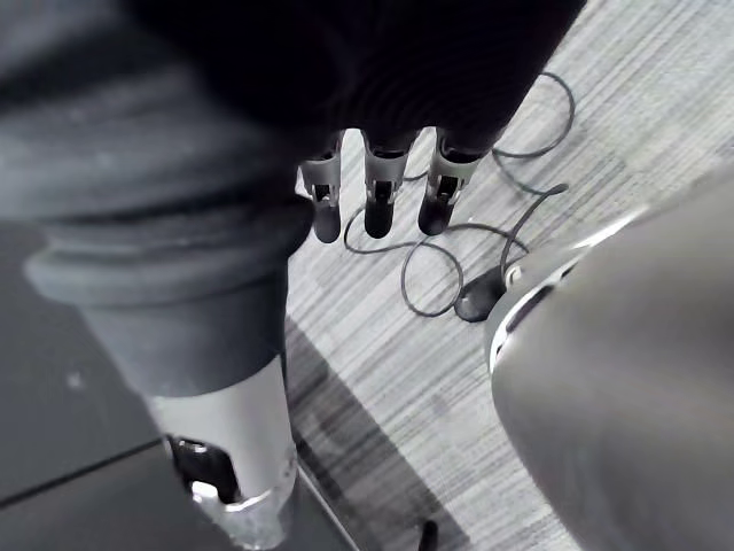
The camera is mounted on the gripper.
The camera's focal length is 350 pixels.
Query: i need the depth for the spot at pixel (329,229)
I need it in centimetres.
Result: 17.9 centimetres, roughly.
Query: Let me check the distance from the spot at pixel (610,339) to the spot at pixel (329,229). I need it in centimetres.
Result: Looks like 13.7 centimetres.
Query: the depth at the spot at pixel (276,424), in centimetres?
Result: The camera is 7.1 centimetres from the spot at pixel (276,424).
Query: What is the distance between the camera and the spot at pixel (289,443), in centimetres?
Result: The camera is 7.8 centimetres from the spot at pixel (289,443).
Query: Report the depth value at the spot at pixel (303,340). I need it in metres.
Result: Roughly 0.706 metres.
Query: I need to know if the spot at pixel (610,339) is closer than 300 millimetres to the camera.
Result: Yes.
